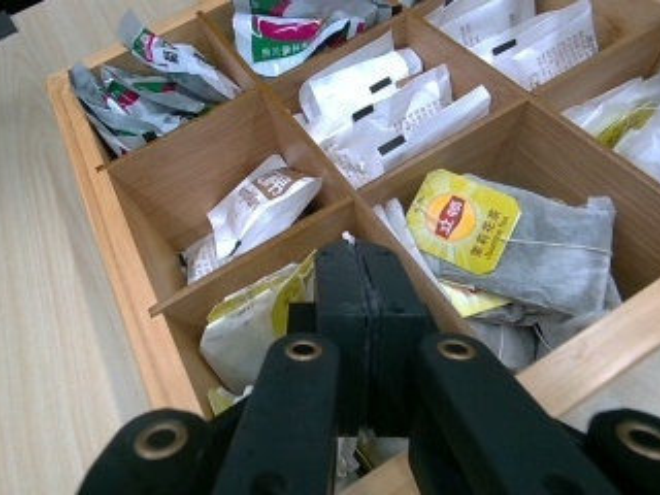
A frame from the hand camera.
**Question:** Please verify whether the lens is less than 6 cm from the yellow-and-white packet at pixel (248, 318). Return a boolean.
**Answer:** False

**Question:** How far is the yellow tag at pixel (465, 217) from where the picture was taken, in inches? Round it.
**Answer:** 6

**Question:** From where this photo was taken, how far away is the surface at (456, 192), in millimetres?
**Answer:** 147

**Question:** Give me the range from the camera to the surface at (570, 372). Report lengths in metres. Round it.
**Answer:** 0.11

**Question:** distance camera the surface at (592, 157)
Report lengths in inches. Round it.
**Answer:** 6

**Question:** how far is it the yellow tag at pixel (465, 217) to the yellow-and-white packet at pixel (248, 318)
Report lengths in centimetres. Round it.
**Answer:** 8

